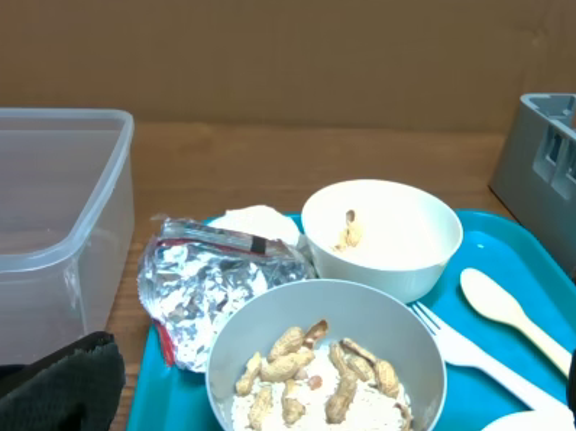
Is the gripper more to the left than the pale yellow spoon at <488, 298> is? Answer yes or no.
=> yes
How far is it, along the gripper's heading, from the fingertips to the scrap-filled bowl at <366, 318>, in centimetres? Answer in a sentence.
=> The gripper's remaining advance to be level with the scrap-filled bowl at <366, 318> is 15.2 centimetres.
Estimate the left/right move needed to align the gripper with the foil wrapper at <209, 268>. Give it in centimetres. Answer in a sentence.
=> Lining my fingers up with the foil wrapper at <209, 268> takes a sideways move of 8.5 centimetres left.
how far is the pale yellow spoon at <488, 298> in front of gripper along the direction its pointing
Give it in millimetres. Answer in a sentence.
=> The approach depth from the fingertips to the pale yellow spoon at <488, 298> is about 201 millimetres.
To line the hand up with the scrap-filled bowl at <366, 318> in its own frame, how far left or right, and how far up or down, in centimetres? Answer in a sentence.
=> It's 1.2 centimetres right and 12.2 centimetres down in the gripper's frame.
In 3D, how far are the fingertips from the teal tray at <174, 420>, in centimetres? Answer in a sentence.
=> The Euclidean distance from the gripper fingertips to the teal tray at <174, 420> is 20.2 centimetres.
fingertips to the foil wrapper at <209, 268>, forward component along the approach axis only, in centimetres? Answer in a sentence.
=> Measured along the approach axis, the fingertips are short of the foil wrapper at <209, 268> by 16.9 centimetres.
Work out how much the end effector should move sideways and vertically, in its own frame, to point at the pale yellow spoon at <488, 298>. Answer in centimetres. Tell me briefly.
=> It's 10.3 centimetres right and 14.7 centimetres down.
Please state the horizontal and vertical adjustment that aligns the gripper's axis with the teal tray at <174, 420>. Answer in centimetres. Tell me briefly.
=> Move the gripper 9.2 centimetres left and 14.8 centimetres down.
